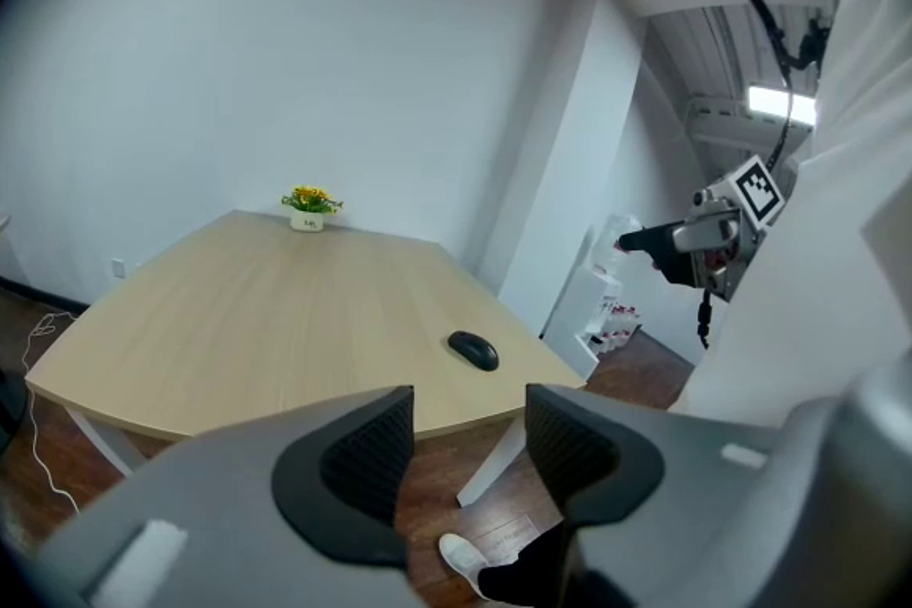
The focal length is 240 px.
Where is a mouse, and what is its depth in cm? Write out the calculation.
Location: (474, 352)
Endpoints: (452, 333), (498, 366)
Apparent span = √((498 − 452)² + (366 − 333)²) = 57 px
True span ≈ 11.3 cm
Distance = focal length × true span ÷ apparent span = 240 × 11.3 ÷ 57 = 47.6 cm
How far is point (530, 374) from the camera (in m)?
0.47
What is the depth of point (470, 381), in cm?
40.0
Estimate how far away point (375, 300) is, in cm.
55.1
